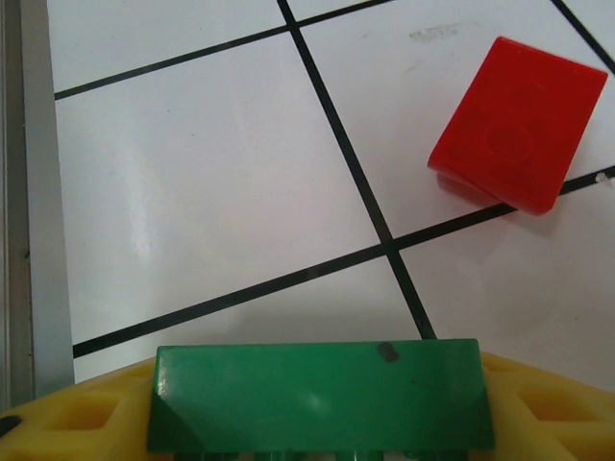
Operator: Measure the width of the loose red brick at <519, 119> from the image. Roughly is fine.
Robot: 3 centimetres
